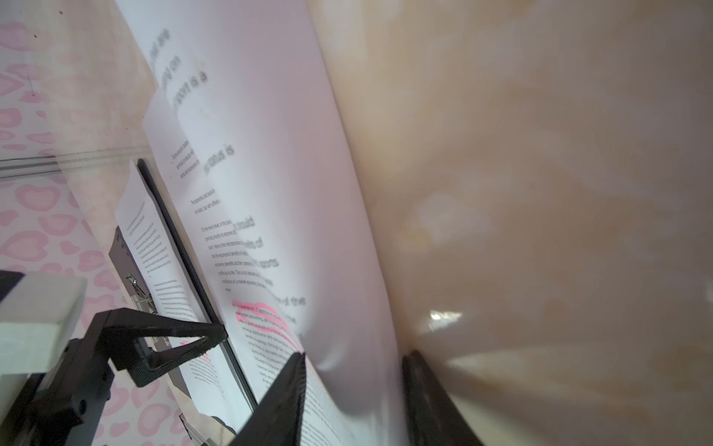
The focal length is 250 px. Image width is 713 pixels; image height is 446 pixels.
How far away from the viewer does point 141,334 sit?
18.4 centimetres

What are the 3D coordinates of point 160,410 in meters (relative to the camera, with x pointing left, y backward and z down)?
(0.542, -0.700, 0.492)

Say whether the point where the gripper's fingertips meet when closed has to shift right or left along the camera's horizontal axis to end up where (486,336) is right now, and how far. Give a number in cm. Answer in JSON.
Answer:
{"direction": "right", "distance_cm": 4.1}

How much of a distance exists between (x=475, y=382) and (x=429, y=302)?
29mm

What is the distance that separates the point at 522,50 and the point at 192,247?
0.236m

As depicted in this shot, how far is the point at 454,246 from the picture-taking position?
0.072 m

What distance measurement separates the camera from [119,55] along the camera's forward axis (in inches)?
6.87

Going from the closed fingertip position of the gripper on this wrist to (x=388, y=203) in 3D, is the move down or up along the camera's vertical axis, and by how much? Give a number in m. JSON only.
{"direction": "up", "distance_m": 0.056}

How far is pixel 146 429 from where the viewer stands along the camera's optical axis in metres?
0.673

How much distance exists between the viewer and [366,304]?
92 millimetres

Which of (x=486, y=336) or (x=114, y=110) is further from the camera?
(x=114, y=110)

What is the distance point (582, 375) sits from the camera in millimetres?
62

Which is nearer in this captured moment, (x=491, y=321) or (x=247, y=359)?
(x=491, y=321)

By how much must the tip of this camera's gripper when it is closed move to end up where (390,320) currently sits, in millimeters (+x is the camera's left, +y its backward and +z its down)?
(-15, 0, -16)

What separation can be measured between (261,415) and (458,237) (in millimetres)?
68

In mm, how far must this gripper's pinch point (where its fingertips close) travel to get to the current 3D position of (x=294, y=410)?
25

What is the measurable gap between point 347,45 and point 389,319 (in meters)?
0.086

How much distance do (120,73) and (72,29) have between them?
0.097 meters

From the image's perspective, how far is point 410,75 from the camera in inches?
2.50

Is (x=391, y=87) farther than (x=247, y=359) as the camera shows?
No

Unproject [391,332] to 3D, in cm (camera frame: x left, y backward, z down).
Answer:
(-1.5, -9.5, 3.9)

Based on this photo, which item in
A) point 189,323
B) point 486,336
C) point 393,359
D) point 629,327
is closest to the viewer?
point 629,327

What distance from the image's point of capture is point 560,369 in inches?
2.56

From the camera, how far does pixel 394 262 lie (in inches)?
3.42

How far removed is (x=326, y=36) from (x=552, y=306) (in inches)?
3.59

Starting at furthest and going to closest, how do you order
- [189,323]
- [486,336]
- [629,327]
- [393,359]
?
[189,323], [393,359], [486,336], [629,327]

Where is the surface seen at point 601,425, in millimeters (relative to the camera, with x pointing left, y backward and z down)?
(-63, -63, 48)
